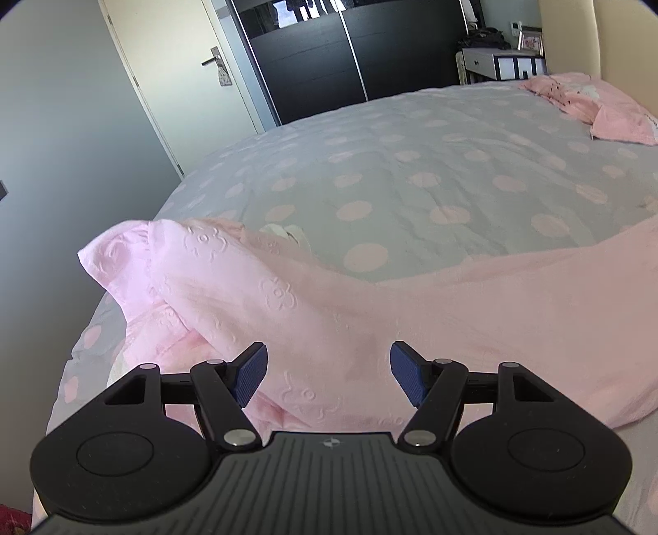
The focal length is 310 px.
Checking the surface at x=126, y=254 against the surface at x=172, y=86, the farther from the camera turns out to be the surface at x=172, y=86.
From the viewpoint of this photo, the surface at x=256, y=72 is 183.7 centimeters away.
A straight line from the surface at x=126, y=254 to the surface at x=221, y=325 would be 12.6 centimeters long.
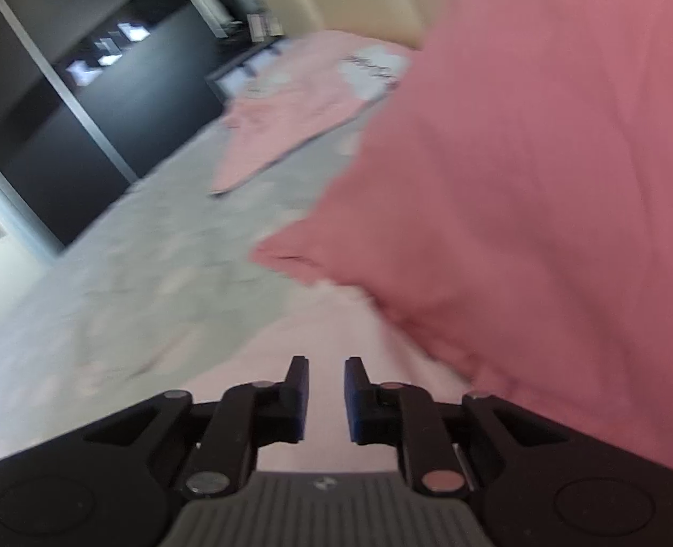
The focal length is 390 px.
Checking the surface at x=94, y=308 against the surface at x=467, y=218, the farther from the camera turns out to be the surface at x=94, y=308.
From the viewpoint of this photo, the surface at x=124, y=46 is 171.7 centimeters away.
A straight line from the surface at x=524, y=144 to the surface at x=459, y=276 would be 8.0 centimeters long.
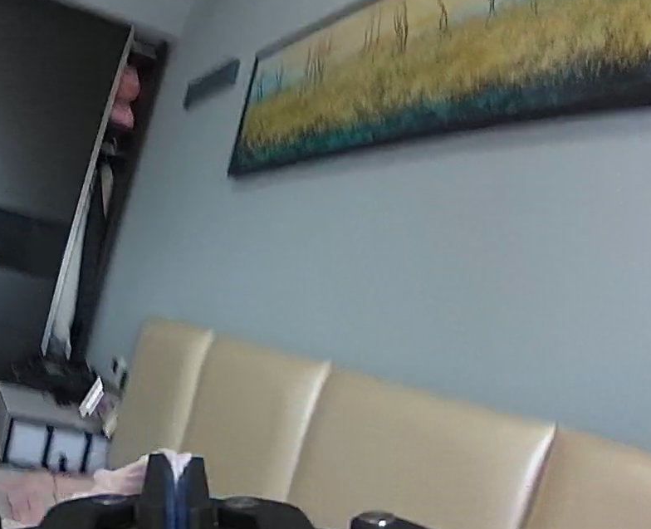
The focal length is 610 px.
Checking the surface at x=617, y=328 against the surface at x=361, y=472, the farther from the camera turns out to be the surface at x=361, y=472.
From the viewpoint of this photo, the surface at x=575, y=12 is 88.9 centimeters away.
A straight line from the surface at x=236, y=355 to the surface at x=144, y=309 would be 91.3 centimeters long.
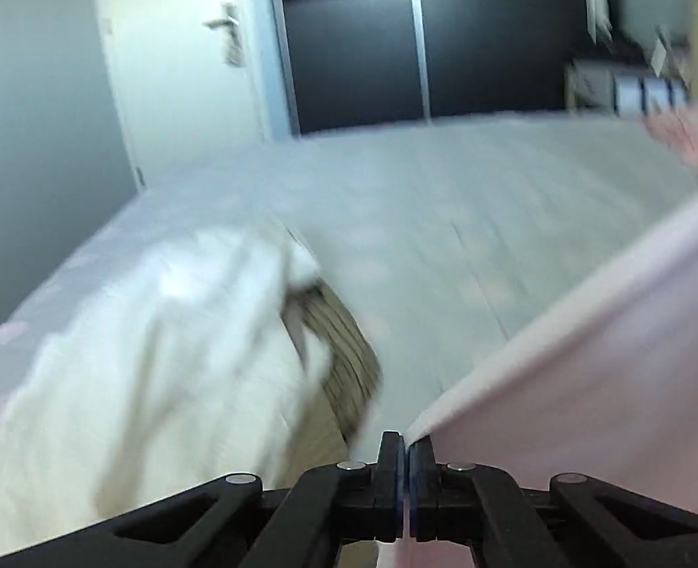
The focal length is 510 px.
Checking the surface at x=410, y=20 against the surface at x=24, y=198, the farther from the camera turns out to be the surface at x=410, y=20.
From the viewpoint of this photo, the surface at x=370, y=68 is 243.3 centimeters away.
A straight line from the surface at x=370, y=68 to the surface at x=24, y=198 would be 175.1 centimeters long.
